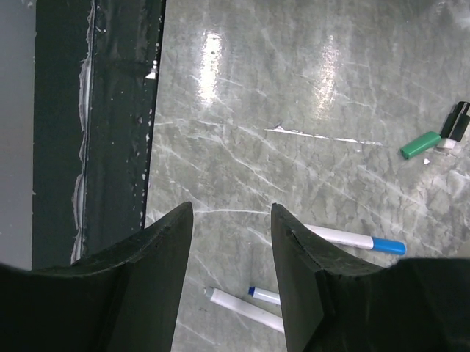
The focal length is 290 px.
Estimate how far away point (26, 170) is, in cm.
28.9
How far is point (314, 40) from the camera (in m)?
0.254
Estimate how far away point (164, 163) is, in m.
0.280
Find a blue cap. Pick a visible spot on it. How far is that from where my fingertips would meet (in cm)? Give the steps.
Where the fingertips would meet: at (230, 210), depth ≈ 14.9 cm
Blue cap: at (382, 245), depth ≈ 26.4 cm
Ahead = object depth - fingertip depth = 26.4 - 14.9 = 11.5 cm
Right of the fingertips ≈ 13.7 cm
Down from the fingertips ≈ 4.7 cm
Distance = sqrt(ahead^2 + right^2 + down^2) = sqrt(11.5^2 + 13.7^2 + 4.7^2) = 18.5 cm
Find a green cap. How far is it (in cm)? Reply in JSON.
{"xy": [424, 142], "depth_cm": 24.6}
